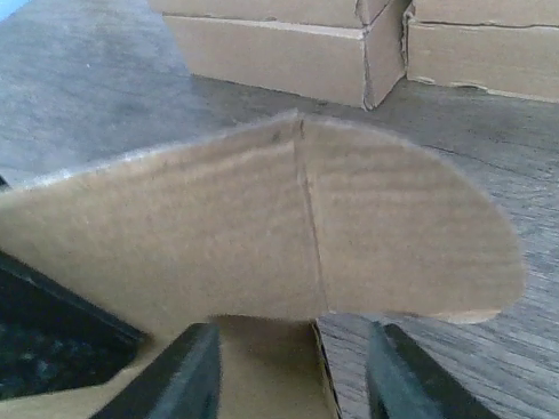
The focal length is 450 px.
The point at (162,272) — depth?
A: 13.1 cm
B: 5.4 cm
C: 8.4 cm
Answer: C
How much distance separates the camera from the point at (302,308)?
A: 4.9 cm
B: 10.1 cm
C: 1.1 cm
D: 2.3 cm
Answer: B
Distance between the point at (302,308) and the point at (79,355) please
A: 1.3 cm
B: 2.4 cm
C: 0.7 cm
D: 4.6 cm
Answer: D
